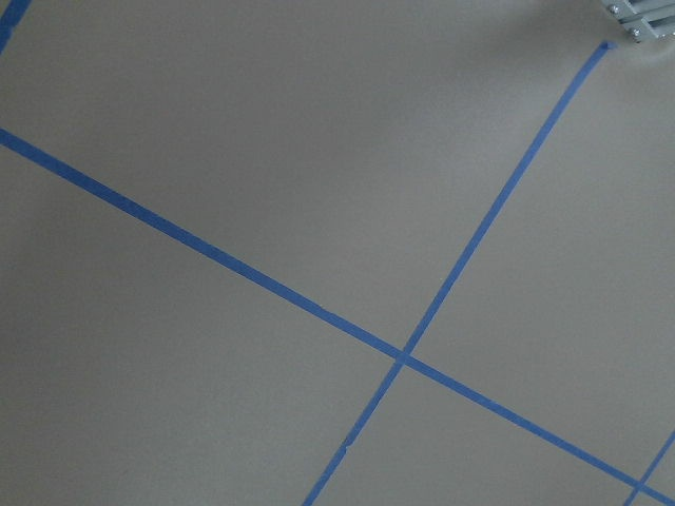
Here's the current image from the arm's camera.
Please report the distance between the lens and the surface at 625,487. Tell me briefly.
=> The camera sees the surface at 625,487 at a depth of 23.7 in.
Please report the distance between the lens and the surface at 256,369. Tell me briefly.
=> The camera sees the surface at 256,369 at a depth of 16.9 in.
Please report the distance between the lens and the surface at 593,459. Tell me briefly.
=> The camera sees the surface at 593,459 at a depth of 22.6 in.
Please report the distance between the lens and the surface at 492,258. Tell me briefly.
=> The camera sees the surface at 492,258 at a depth of 18.6 in.
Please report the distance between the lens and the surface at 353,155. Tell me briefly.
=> The camera sees the surface at 353,155 at a depth of 16.2 in.
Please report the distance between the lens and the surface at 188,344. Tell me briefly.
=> The camera sees the surface at 188,344 at a depth of 16.0 in.
